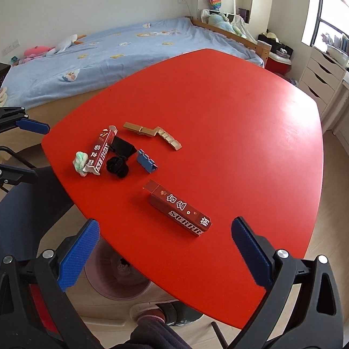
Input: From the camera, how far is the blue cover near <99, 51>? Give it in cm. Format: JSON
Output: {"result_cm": 73.6}
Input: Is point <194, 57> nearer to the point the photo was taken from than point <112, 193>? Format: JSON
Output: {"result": false}
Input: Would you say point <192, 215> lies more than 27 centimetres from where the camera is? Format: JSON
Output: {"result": false}
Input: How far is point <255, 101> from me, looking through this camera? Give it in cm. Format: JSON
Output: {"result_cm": 34.6}
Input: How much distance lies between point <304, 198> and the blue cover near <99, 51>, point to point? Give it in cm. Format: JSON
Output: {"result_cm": 117.1}
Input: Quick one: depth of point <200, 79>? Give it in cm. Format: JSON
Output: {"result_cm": 38.5}
